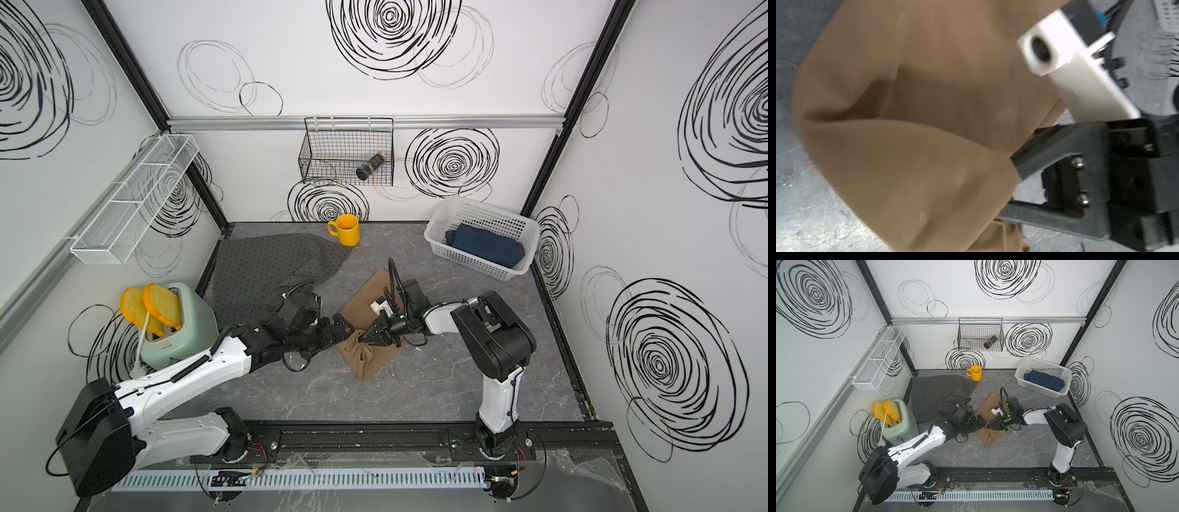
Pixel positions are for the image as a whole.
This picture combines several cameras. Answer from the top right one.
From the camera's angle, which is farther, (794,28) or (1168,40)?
(1168,40)

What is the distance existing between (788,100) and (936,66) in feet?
0.31

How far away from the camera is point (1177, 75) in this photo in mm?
582

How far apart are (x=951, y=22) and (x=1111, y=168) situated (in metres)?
0.14

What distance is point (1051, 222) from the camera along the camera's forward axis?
0.16 metres

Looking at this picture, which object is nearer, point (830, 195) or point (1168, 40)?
point (830, 195)

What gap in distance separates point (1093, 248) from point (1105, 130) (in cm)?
32.7

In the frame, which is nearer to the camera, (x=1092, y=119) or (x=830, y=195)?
(x=830, y=195)

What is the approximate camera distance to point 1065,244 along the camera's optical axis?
0.37 meters

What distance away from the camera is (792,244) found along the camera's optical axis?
5.93 inches

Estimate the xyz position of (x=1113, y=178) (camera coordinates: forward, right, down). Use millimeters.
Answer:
(169, 86, 31)

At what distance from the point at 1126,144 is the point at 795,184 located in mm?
203

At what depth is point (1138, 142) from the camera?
0.16m

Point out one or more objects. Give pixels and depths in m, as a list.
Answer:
- draped tan skirt (933,86): 0.187 m

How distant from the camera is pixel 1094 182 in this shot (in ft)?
0.54

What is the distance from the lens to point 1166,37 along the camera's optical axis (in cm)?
53.1

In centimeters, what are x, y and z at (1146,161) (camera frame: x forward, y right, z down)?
(15.2, 9.5, 1.9)

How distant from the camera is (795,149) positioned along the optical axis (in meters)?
0.14
